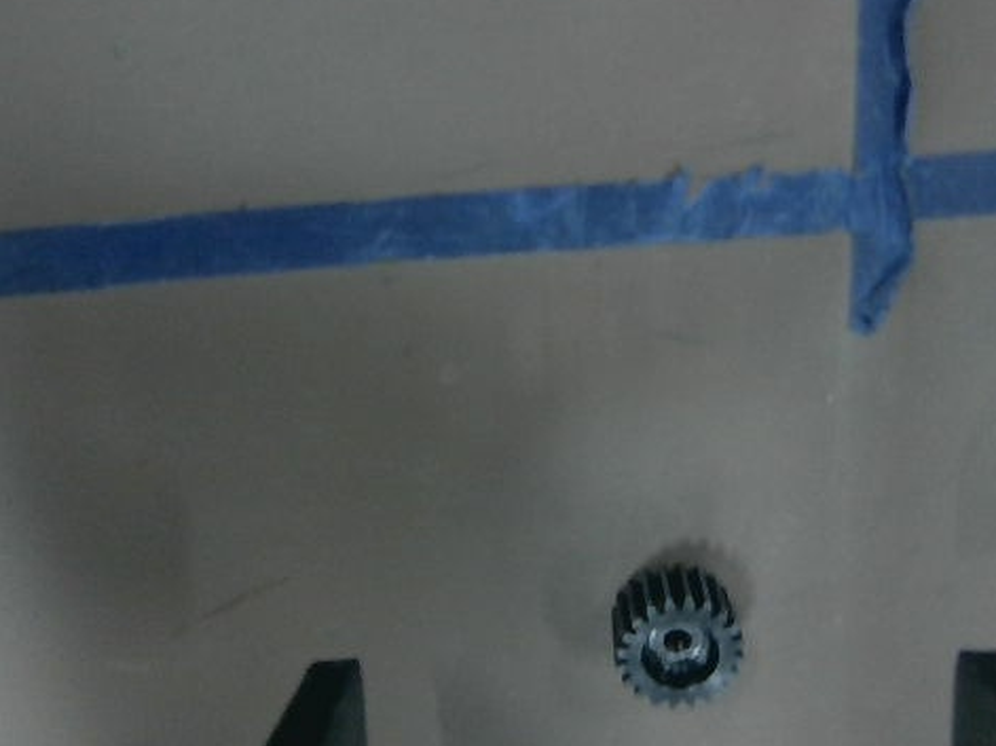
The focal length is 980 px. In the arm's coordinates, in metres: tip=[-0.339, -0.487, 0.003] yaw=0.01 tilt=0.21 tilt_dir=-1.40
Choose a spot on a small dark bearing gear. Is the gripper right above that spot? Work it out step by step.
Small dark bearing gear: at (679, 643)
Spot straight below the gripper: (648, 654)
Error right in the picture ≈ 0.005 m
Error up in the picture ≈ 0.000 m
Picture right, in the arm's axes = (cos(yaw), sin(yaw)) = (cos(0.01), sin(0.01)) = (1.000, 0.010)
Picture up, in the arm's axes = (-sin(yaw), cos(yaw)) = (-0.010, 1.000)
Move = error right * picture right + error up * picture up = 0.005 * (1.000, 0.010) + 0.000 * (-0.010, 1.000) = (0.005, 0.000) m
Goal = tip + move = (-0.339, -0.487) + (0.005, 0.000) = (-0.334, -0.487) m
Distance to move = sqrt(0.005^2 + 0.000^2) = 0.005 m
Lined up (within 0.02 m)? 0.005 < 0.02, so yes
